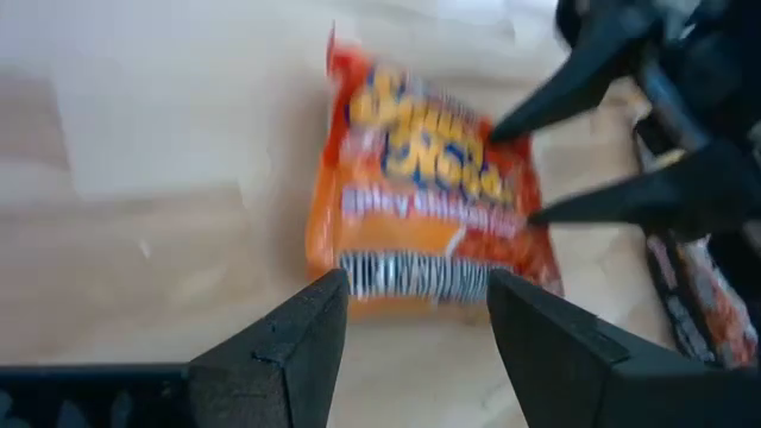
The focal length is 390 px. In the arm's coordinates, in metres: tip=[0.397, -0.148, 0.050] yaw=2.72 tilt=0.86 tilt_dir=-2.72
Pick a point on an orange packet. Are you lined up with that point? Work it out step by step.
Orange packet: at (429, 189)
Where the gripper would land if lowered straight down: (378, 288)
Offset right in the picture: about 0.021 m
Offset up in the picture: about 0.037 m
Picture right, in the arm's axes = (cos(yaw), sin(yaw)) = (cos(2.72), sin(2.72)) = (-0.912, 0.409)
Picture up, in the arm's axes = (-sin(yaw), cos(yaw)) = (-0.409, -0.912)
Move = offset right * picture right + offset up * picture up = 0.021 * (-0.912, 0.409) + 0.037 * (-0.409, -0.912) = (-0.034, -0.025) m
New position = tip + move = (0.397, -0.148) + (-0.034, -0.025) = (0.363, -0.173) m
Length of the move = sqrt((-0.034)^2 + (-0.025)^2) = 0.042 m
Lined up (within 0.02 m)? 0.042 >= 0.02, so no
